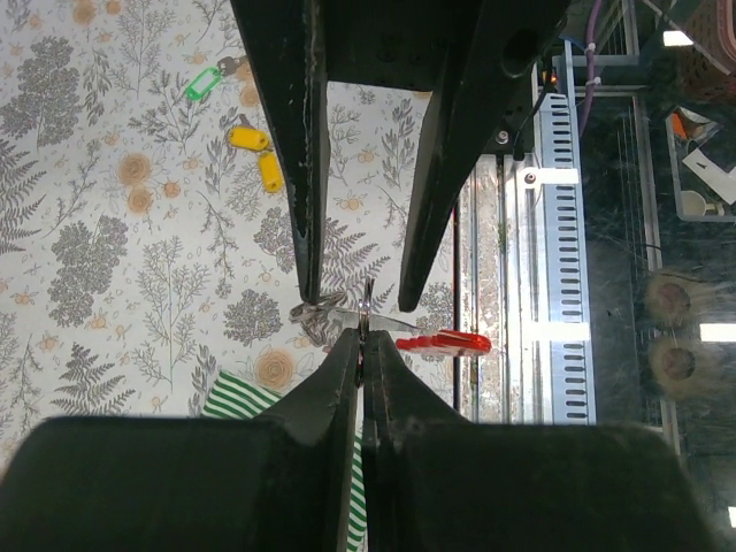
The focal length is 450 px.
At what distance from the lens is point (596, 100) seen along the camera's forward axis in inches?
19.45

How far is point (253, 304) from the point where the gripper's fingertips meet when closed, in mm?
343

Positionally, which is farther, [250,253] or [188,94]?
[188,94]

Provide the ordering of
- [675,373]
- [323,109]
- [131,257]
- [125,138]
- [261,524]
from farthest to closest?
1. [125,138]
2. [131,257]
3. [675,373]
4. [323,109]
5. [261,524]

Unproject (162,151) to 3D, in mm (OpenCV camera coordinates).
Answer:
(-243, -152, 517)

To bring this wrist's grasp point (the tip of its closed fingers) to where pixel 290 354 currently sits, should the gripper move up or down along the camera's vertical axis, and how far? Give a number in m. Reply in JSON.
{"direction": "down", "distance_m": 0.056}

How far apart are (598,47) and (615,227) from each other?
21.8 cm

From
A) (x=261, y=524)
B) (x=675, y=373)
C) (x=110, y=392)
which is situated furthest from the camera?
(x=110, y=392)

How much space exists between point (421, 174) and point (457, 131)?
1.9cm

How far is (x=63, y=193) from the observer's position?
51.5 cm

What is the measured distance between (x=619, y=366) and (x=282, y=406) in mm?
437

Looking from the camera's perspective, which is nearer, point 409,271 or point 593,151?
point 409,271

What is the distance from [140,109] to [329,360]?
0.550 meters

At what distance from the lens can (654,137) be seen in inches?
18.83

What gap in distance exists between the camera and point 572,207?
1.537 feet

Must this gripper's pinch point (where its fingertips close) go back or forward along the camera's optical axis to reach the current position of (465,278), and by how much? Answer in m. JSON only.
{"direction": "forward", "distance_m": 0.313}

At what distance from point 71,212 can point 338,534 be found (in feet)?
1.853

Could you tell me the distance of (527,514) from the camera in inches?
1.15

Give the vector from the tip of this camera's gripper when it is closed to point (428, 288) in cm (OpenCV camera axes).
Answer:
(6.3, -1.2, 31.3)

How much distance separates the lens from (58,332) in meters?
0.480

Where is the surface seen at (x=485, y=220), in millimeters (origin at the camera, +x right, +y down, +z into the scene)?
(121, -65, 473)

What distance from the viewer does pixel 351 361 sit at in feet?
0.358

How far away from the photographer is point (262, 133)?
50.7 cm

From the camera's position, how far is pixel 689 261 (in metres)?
0.447

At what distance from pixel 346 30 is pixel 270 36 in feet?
0.139

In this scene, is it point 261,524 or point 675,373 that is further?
point 675,373

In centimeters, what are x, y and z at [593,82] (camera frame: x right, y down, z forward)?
(25.0, -22.4, 49.6)
